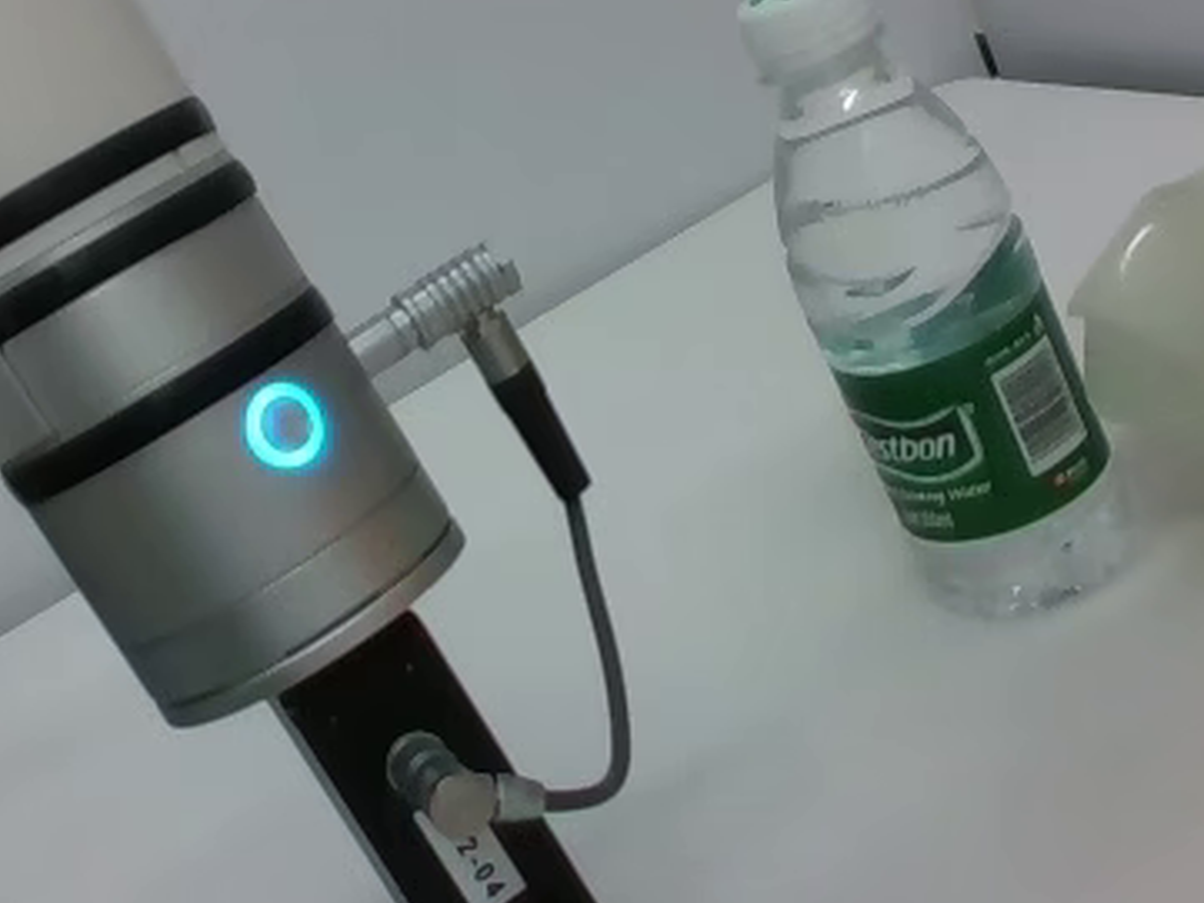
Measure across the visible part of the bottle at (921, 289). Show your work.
Real size ≈ 5.7 cm
Endpoints: (818, 335), (1029, 243)
Apparent size = sqrt((1029 - 818)^2 + (335 - 243)^2) = 230 px
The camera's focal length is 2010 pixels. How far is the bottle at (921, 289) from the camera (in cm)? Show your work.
Distance = focal length * real size / apparent size = 2010 * 5.7 / 230 = 49.8 cm
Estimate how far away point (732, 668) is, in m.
0.59
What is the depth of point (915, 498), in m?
0.53
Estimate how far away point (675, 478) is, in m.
0.72
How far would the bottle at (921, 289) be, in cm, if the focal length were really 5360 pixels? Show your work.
Distance = focal length * real size / apparent size = 5360 * 5.7 / 230 = 132.8 cm
